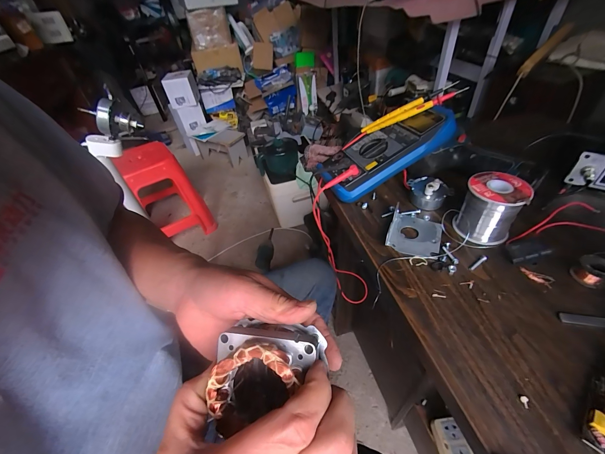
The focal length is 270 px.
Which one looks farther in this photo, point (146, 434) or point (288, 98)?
point (288, 98)

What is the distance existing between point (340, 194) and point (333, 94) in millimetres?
1677

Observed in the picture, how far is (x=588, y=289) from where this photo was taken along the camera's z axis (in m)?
0.275

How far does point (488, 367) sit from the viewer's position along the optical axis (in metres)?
0.234

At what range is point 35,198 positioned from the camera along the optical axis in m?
0.216

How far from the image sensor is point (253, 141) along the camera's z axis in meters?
1.860

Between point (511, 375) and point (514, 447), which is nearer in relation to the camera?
point (514, 447)

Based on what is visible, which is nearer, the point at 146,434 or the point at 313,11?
the point at 146,434

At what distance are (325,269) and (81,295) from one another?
1.469 ft

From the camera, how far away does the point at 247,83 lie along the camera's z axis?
7.218ft

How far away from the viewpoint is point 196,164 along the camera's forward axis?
2138 millimetres

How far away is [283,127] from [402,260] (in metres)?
1.783

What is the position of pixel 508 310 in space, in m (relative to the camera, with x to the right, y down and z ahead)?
(0.206, 0.083, 0.268)

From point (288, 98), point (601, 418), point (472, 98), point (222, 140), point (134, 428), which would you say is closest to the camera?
point (601, 418)

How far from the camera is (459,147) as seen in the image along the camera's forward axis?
41.7cm

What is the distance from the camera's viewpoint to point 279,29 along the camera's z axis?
2354 mm

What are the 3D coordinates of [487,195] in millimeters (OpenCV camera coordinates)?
(203, -35, 295)

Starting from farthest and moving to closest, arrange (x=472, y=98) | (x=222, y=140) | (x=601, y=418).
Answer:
(x=222, y=140), (x=472, y=98), (x=601, y=418)

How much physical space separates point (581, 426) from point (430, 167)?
314 mm

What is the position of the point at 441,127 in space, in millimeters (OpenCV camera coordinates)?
(188, -135, 363)

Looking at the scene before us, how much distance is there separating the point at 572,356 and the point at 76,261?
441mm

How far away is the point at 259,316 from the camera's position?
204 millimetres

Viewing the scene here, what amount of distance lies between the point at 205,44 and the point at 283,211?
1942 mm
